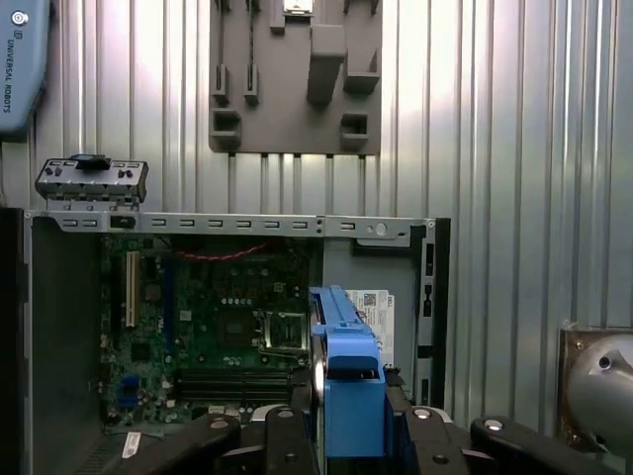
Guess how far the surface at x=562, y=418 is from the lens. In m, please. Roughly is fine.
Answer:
The camera is 0.50m from the surface at x=562, y=418.
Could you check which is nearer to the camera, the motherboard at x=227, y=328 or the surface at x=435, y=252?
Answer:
Closer: the surface at x=435, y=252
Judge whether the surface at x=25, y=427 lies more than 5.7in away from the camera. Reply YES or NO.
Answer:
YES
